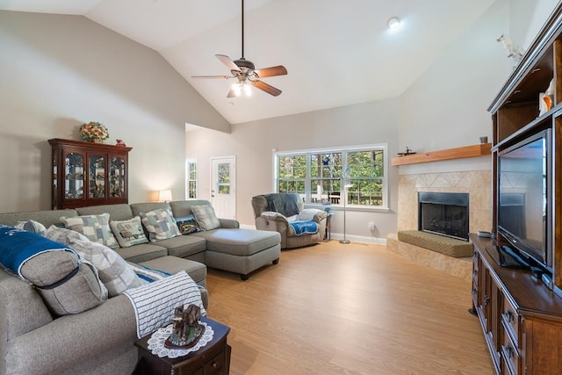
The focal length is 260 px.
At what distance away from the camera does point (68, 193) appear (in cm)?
375

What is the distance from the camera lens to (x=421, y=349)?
188cm

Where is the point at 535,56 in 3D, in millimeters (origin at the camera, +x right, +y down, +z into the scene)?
(1397, -719, 1404)

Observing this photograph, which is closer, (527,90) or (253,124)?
(527,90)

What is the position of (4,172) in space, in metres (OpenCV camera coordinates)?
(-3.68, -0.20, 3.41)

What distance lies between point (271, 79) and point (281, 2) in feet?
4.84

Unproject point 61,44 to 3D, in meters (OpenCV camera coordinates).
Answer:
(-3.34, -2.17, 3.88)

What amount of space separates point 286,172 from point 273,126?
1.19m

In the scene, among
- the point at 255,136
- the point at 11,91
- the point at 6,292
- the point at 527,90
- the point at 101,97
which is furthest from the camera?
the point at 255,136

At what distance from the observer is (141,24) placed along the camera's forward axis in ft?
14.1

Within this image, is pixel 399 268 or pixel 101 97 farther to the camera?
pixel 101 97

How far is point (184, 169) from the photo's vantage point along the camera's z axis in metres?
5.78

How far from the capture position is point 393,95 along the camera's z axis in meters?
4.92

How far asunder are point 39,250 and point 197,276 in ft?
4.68

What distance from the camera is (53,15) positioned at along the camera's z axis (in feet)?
12.4

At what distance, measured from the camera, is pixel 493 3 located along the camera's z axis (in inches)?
130

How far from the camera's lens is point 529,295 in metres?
1.17

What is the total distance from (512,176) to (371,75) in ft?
10.9

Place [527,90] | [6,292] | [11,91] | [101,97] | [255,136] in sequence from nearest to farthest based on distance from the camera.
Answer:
1. [6,292]
2. [527,90]
3. [11,91]
4. [101,97]
5. [255,136]

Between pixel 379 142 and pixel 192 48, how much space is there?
13.4 ft

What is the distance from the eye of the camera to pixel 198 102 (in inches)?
241

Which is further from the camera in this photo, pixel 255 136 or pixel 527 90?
pixel 255 136

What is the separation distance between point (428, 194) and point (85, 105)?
19.2 feet
